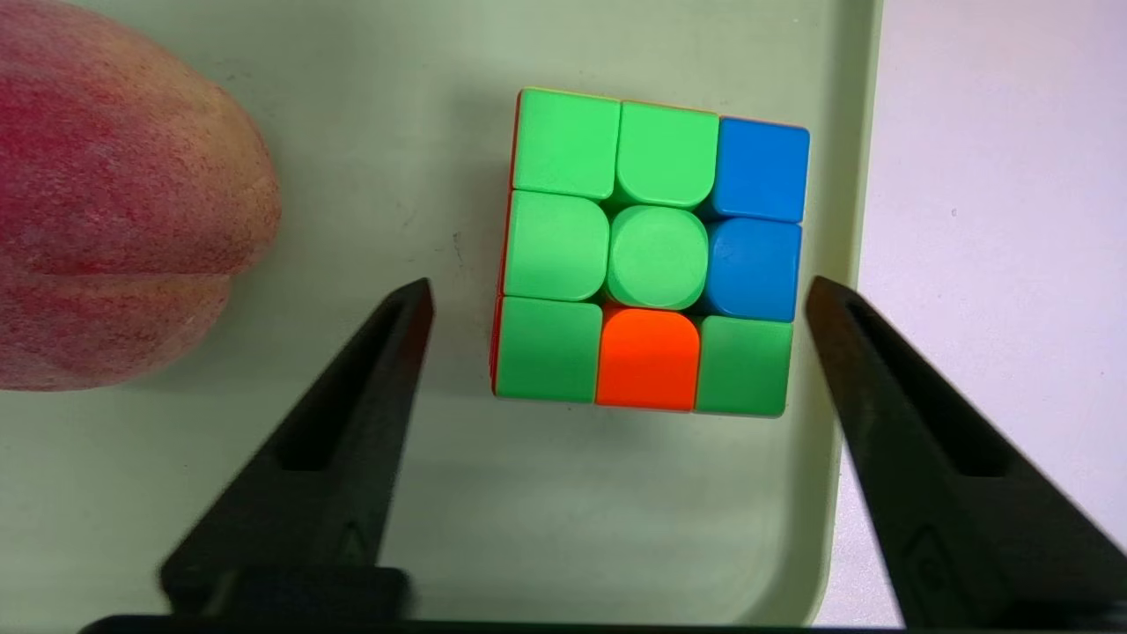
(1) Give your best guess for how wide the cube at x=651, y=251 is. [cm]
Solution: 1.8 centimeters
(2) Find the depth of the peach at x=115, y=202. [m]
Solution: 0.086 meters
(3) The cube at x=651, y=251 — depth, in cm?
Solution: 10.3 centimeters
